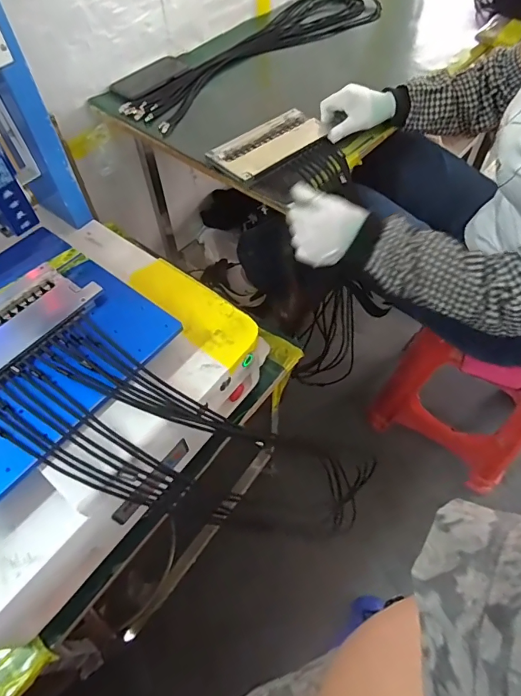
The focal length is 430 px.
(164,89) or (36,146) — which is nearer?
(36,146)

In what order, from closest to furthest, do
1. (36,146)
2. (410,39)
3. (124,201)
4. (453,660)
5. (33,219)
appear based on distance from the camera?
(453,660), (33,219), (36,146), (124,201), (410,39)

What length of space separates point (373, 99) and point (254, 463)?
31.81 inches

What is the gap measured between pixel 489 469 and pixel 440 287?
2.329ft

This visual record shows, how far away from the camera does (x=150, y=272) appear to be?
2.039 feet

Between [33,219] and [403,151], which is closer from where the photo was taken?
[33,219]

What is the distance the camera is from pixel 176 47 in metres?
0.854

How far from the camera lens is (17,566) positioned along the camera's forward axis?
1.389ft

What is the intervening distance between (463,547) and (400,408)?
93.5 cm

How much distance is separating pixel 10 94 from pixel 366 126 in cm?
51.1

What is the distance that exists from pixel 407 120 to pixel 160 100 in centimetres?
44.2

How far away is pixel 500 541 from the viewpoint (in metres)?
0.219

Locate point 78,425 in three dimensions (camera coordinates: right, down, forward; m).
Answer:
(-0.193, 0.081, 0.450)

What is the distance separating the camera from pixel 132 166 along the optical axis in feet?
2.870

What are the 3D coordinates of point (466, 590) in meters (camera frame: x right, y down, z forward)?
(0.094, 0.111, 0.206)

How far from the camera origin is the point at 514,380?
822mm

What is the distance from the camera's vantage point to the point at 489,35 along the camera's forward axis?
81.7cm

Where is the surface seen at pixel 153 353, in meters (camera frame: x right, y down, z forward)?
(-0.129, 0.005, 0.508)

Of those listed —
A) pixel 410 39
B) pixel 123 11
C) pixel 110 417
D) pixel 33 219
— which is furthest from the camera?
pixel 410 39

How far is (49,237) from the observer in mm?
613

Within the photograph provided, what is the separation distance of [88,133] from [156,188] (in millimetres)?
184

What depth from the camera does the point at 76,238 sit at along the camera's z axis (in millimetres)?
657

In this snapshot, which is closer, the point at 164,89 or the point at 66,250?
the point at 66,250
